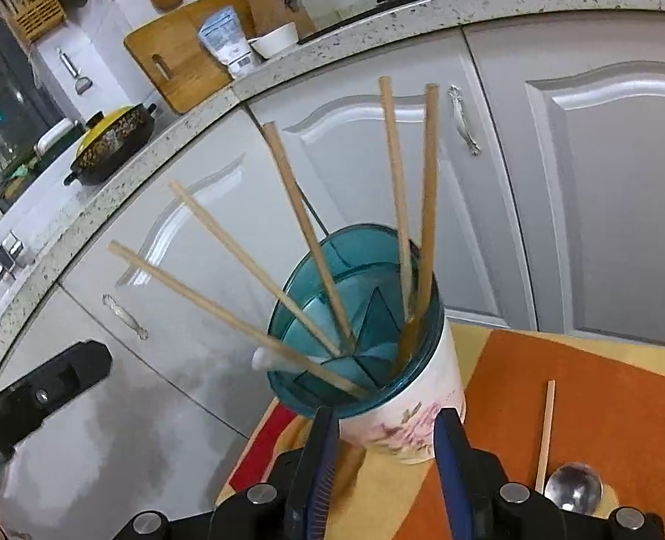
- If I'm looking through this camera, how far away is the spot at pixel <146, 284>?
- Roughly 23.7 inches.
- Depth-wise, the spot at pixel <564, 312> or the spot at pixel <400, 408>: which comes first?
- The spot at pixel <400, 408>, I think.
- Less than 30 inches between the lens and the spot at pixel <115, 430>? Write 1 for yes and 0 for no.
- 1
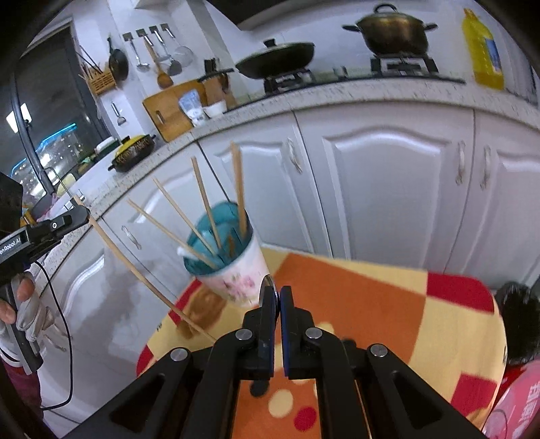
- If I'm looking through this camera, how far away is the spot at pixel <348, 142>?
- Roughly 17.5 inches.
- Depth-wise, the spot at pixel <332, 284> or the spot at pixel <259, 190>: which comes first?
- The spot at pixel <332, 284>, I think.
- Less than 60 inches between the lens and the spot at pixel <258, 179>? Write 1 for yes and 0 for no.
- 1
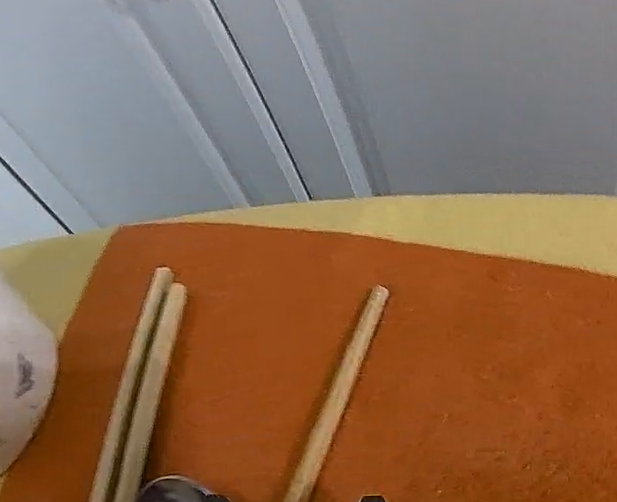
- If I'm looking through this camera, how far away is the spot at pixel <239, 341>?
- Roughly 7.1 inches.
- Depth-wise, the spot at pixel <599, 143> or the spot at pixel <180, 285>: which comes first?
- The spot at pixel <180, 285>, I think.
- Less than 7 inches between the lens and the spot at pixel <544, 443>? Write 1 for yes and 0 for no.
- 1
